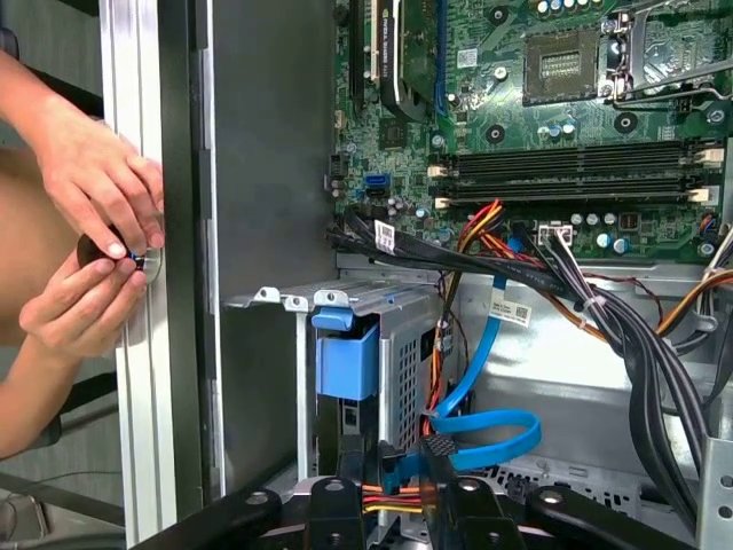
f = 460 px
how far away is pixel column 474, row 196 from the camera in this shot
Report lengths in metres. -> 0.297
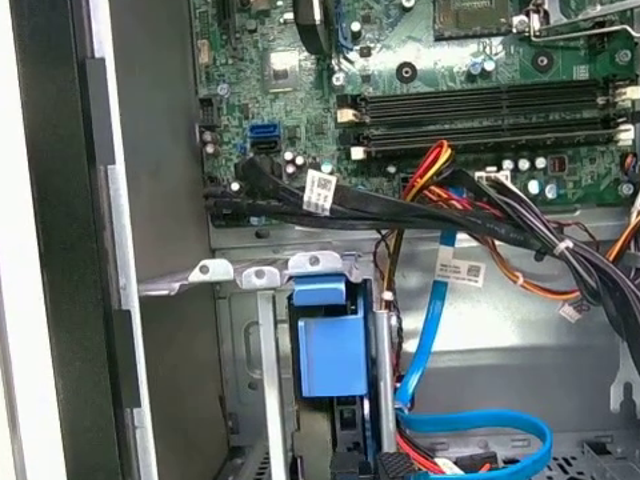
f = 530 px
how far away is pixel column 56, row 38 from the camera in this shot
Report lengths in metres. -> 0.158
